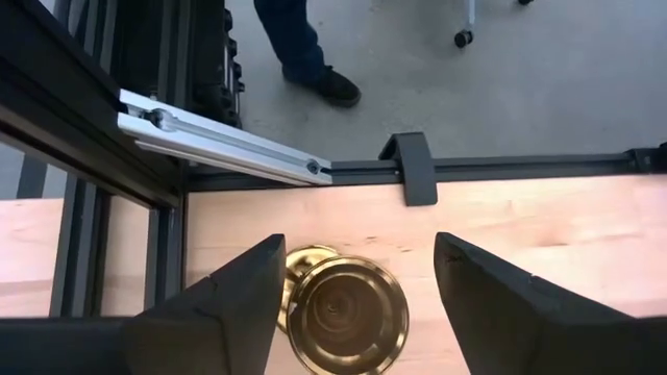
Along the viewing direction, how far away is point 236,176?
Roughly 27.0 centimeters.
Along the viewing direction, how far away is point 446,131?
Roughly 120.4 centimeters.
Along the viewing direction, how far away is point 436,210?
Roughly 28.0 centimeters.
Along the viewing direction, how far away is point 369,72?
Roughly 124.8 centimeters.
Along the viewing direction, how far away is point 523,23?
Roughly 137.4 centimeters.
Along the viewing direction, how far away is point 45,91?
Roughly 11.1 centimeters.
